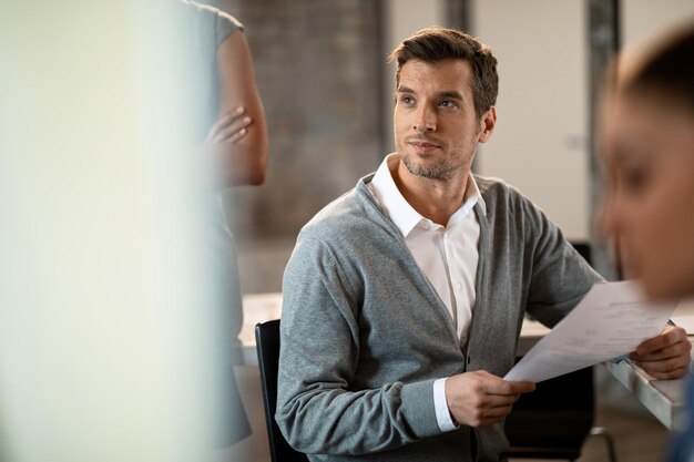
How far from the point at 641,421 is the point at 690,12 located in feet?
5.49

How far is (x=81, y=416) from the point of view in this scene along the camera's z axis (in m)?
1.62

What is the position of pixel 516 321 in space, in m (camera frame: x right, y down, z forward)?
(0.28, 0.15, 1.63)

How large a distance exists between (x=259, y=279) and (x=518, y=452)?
12.6ft

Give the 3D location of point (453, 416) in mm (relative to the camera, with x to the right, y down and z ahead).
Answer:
(145, 251, 1337)

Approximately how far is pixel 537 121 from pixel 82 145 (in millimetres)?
3920

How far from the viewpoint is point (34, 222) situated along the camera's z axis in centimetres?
157

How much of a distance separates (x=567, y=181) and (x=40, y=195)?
155 inches

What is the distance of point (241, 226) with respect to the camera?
6.05 m

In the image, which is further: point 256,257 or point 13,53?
point 256,257

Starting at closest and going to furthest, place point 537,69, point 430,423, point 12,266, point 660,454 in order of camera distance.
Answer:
point 430,423 < point 12,266 < point 660,454 < point 537,69

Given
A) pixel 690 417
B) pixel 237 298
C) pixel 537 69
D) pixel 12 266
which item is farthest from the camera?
pixel 537 69

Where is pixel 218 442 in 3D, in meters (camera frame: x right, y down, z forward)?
(-0.27, 0.45, 2.09)

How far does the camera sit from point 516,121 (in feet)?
17.1

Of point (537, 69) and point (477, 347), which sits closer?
point (477, 347)

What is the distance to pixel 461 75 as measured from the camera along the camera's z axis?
5.24ft

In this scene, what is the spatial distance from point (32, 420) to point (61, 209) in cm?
38

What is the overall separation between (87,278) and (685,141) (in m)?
1.11

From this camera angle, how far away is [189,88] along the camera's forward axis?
1888 millimetres

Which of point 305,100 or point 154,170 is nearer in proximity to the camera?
point 154,170

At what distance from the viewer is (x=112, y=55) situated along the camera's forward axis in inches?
61.2

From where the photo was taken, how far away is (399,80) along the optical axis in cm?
159

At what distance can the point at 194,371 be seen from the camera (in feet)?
6.45
